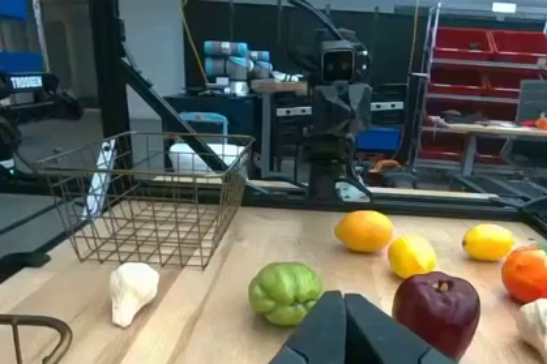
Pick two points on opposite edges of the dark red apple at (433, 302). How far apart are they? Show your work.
Real size ≈ 6.6 cm
Endpoints: (402, 282), (474, 330)
Apparent size = √((474 - 402)² + (330 - 282)²) = 87 px
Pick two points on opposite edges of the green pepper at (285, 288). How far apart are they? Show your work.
Real size ≈ 6.1 cm
Endpoints: (264, 316), (304, 265)
Apparent size = √((304 - 264)² + (316 - 265)²) = 65 px
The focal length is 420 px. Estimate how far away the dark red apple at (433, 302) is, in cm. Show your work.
Distance from the camera = focal length · real size / apparent size = 420 · 6.6 / 87 = 31.9 cm
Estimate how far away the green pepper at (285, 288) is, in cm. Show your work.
Distance from the camera = focal length · real size / apparent size = 420 · 6.1 / 65 = 39.4 cm
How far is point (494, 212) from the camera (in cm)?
76.1
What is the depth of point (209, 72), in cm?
252.2
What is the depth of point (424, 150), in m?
3.87
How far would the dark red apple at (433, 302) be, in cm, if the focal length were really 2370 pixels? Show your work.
Distance from the camera = focal length · real size / apparent size = 2370 · 6.6 / 87 = 179.8 cm
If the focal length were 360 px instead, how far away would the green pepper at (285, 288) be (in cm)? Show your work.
Distance from the camera = focal length · real size / apparent size = 360 · 6.1 / 65 = 33.8 cm
